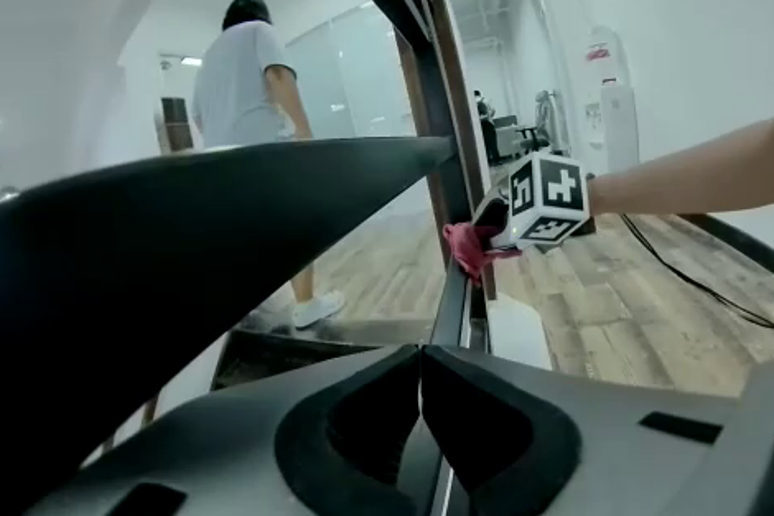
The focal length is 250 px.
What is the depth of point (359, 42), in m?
2.403
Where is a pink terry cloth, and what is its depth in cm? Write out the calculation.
Pixel: (466, 239)
Edge pixels: (455, 258), (497, 230)
Size in the image = √((497 - 455)² + (258 - 230)²) = 50 px
Actual size ≈ 8.0 cm
Distance from the camera = focal length · actual size / size in the image = 250 · 8.0 / 50 = 40.0 cm
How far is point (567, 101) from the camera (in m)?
2.076
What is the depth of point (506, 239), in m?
0.338
